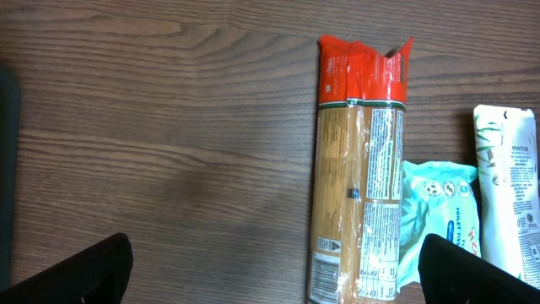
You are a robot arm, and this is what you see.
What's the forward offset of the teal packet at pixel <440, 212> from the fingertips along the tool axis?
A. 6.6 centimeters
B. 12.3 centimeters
B.
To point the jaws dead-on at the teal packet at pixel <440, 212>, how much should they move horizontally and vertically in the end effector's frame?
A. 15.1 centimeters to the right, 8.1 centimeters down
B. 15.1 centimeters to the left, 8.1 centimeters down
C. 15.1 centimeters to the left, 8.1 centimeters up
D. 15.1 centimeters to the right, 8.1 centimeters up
A.
